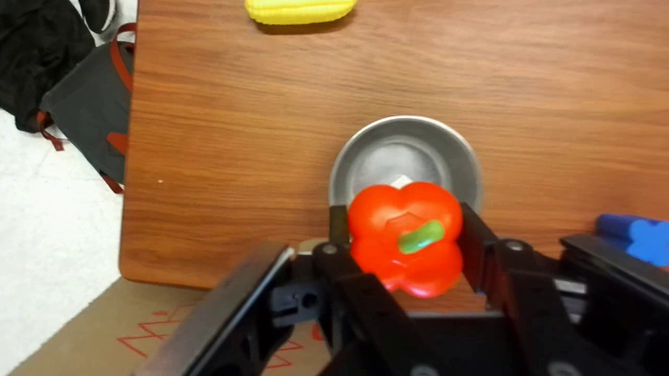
How big is the depth gap between pixel (368, 140) and the pepper at (381, 260)?
0.172m

Give the depth of the metal bowl at (347, 161) relative to the camera.
0.319m

Distance between pixel (230, 94) and the metal bowl at (347, 161) please
0.130m

